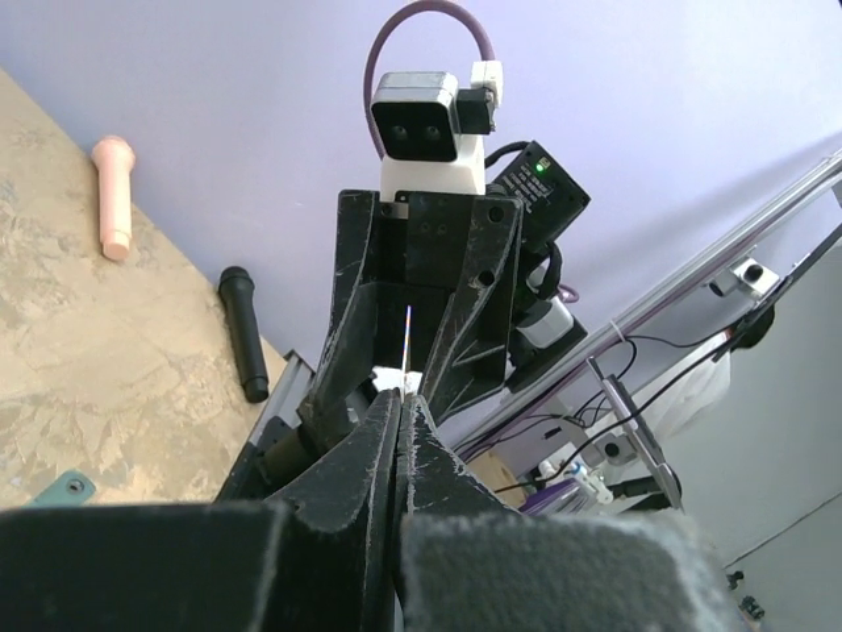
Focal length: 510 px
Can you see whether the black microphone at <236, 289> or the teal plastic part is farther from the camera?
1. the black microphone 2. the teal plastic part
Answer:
1
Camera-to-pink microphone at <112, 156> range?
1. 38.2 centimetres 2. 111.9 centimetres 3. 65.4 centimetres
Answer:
3
